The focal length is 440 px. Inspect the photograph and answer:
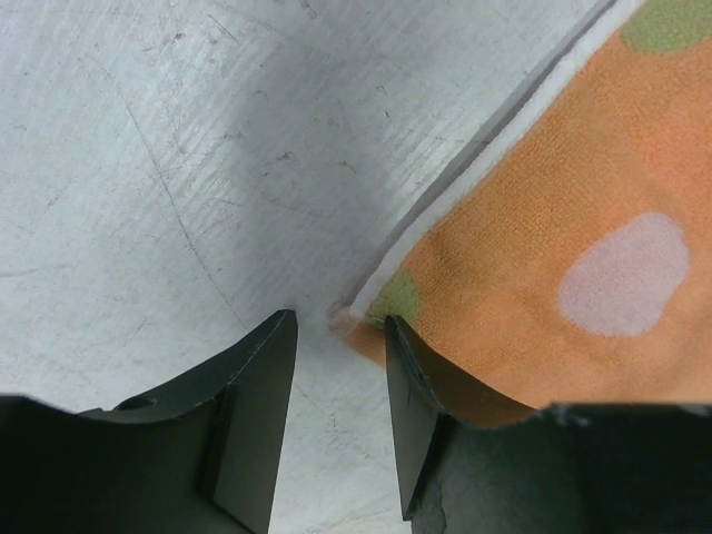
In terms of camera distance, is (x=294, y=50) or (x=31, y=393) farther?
(x=31, y=393)

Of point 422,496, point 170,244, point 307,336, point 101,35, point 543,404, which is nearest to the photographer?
point 422,496

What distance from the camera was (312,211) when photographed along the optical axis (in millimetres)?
134

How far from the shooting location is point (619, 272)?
15.3 cm

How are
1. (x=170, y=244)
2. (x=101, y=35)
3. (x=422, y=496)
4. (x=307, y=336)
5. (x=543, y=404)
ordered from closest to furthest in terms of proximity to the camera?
(x=422, y=496) → (x=101, y=35) → (x=170, y=244) → (x=307, y=336) → (x=543, y=404)

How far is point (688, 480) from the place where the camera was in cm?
3.0

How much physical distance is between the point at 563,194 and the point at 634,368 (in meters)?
0.090

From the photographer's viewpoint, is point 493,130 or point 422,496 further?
point 493,130

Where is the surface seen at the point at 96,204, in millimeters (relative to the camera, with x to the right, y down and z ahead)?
(-75, -20, 127)

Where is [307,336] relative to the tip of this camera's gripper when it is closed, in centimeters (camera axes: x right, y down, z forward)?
(-1.1, 0.6, 0.6)

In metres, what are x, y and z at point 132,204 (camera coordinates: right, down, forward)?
(-0.065, -0.020, 0.128)

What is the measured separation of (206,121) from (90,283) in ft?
0.215

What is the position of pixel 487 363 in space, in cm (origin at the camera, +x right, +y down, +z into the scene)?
(5.1, 3.5, 16.7)

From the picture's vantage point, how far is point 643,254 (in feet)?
0.495

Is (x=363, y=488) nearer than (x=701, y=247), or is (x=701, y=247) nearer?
(x=701, y=247)

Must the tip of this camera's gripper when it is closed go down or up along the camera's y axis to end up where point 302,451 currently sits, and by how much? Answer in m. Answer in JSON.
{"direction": "down", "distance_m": 0.058}

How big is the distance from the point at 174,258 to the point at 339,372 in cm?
7.2

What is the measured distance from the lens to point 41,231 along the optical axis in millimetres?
130

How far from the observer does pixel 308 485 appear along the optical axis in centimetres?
19.4

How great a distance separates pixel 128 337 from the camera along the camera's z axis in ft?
0.491

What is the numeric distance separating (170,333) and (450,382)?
10.4cm

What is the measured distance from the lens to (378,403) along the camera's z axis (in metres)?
0.174

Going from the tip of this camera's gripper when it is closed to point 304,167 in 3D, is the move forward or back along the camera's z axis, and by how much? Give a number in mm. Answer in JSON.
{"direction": "back", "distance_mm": 22}

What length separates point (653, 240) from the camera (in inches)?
5.84

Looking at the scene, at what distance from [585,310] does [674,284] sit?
0.033 metres

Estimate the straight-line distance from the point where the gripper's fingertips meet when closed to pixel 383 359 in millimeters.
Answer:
26
